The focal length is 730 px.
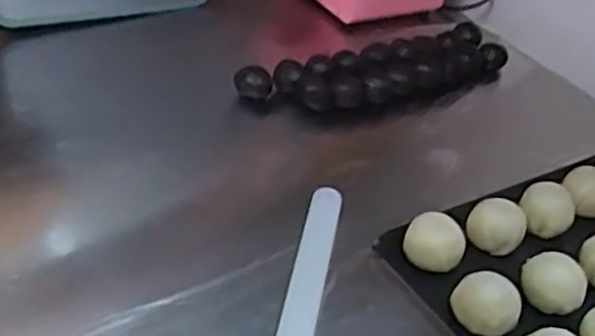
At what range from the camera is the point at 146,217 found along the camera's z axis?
88.4cm

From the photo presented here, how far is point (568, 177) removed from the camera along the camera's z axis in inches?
27.52

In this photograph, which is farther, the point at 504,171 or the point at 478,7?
the point at 478,7

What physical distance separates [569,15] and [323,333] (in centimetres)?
72.4

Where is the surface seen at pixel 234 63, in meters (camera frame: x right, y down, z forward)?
(-0.080, -0.133, 0.922)

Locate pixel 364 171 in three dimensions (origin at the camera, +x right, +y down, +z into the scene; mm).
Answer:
(67, 3, 730)

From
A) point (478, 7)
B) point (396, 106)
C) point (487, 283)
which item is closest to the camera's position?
point (487, 283)

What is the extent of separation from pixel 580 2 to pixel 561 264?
599 mm

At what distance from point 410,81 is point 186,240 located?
327 millimetres

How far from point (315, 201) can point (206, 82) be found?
0.293 meters

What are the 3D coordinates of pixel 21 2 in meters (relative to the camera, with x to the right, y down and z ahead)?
(-0.338, -0.203, 0.896)

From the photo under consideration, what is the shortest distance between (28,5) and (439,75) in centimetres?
50.9

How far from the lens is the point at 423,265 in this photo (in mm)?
614

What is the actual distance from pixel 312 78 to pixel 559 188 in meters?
0.280

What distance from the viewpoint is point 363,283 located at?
1.971 ft

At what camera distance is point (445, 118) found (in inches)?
32.54

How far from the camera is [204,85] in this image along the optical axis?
87.0 centimetres

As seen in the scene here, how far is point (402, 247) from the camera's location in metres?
0.620

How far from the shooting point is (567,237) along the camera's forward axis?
67.4cm

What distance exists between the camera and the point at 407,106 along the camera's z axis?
2.721 ft

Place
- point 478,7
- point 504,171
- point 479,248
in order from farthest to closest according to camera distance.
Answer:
point 478,7, point 504,171, point 479,248

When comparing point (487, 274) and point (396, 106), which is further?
point (396, 106)

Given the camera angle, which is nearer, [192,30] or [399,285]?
[399,285]
